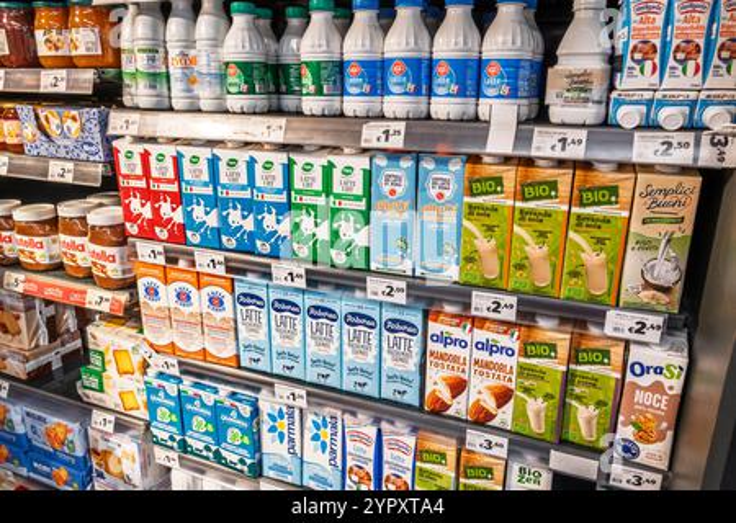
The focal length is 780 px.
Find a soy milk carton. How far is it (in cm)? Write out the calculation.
Pixel: (440, 216)
Endpoints: (439, 277), (440, 157)
Apparent size = sqrt((440 - 439)**2 + (277 - 157)**2) = 120 px
Real size ~ 17.6 cm
Distance = focal length * real size / apparent size = 780 * 17.6 / 120 = 114.4 cm
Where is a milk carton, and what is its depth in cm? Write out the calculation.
Pixel: (597, 232)
Endpoints: (587, 301), (607, 165)
Apparent size = sqrt((607 - 587)**2 + (301 - 165)**2) = 137 px
Real size ~ 18.7 cm
Distance = focal length * real size / apparent size = 780 * 18.7 / 137 = 106.5 cm
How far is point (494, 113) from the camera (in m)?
1.071
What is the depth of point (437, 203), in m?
1.150
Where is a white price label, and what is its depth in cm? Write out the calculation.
Pixel: (664, 147)
Endpoints: (633, 147), (694, 147)
Apparent size = 694 - 633 = 61 px
Real size ~ 7.6 cm
Distance = focal length * real size / apparent size = 780 * 7.6 / 61 = 97.2 cm
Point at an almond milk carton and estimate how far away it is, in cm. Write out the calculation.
Pixel: (651, 401)
Endpoints: (640, 461), (663, 337)
Apparent size = sqrt((663 - 640)**2 + (461 - 337)**2) = 126 px
Real size ~ 17.7 cm
Distance = focal length * real size / apparent size = 780 * 17.7 / 126 = 109.6 cm
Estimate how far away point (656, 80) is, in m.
1.002
